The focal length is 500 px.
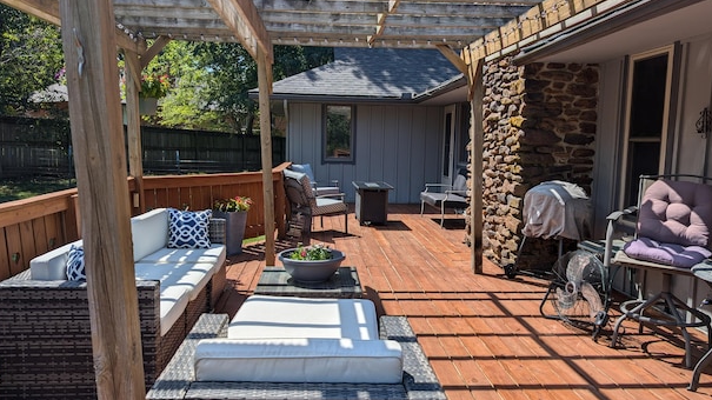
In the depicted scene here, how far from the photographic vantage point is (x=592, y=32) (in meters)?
3.90

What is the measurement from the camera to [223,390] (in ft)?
5.43

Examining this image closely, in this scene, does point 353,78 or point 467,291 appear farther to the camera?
point 353,78

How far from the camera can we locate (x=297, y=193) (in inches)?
274

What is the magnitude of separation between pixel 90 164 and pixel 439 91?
23.4 feet

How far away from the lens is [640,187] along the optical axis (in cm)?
417

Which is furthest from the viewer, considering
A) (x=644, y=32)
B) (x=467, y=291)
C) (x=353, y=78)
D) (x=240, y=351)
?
(x=353, y=78)

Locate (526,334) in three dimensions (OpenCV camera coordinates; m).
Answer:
(1.26, 1.00, 3.71)

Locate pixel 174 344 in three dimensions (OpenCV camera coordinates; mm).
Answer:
(-1083, 862, 2983)

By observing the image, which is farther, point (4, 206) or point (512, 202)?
point (512, 202)

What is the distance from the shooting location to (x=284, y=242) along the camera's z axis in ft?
22.1

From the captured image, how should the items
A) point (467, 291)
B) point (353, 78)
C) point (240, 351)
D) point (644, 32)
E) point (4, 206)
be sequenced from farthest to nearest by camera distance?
point (353, 78)
point (467, 291)
point (644, 32)
point (4, 206)
point (240, 351)

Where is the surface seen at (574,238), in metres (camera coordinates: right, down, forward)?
(2.08, 0.36, 4.78)

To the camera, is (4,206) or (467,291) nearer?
(4,206)

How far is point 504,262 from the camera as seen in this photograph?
572cm

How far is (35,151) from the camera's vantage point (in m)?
14.2

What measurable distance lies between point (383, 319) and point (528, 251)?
3563mm

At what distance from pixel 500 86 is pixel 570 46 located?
5.27 ft

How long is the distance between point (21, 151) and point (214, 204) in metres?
11.0

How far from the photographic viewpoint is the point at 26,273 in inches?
109

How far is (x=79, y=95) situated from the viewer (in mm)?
1433

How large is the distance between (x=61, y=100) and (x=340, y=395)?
53.8ft

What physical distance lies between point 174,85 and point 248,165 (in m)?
6.56
